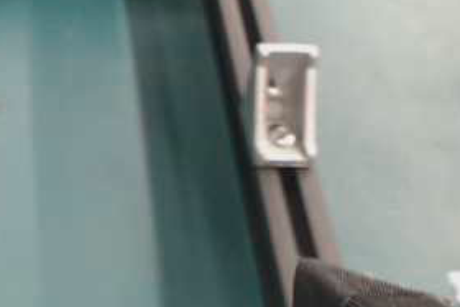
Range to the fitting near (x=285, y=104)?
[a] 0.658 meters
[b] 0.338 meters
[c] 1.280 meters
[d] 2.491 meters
[b] 0.338 meters
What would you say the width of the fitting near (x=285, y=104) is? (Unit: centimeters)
2.1 centimeters
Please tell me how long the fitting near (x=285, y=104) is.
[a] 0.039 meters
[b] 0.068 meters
[a] 0.039 meters
